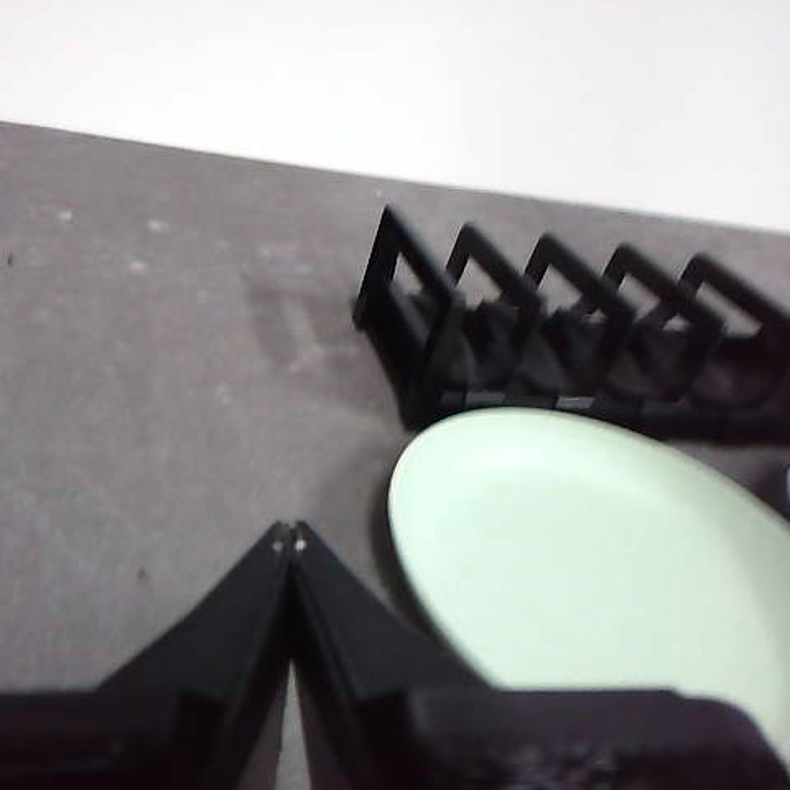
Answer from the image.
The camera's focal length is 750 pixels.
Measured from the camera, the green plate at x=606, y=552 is 34.3 centimetres away.
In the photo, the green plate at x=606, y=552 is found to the right of the gripper.
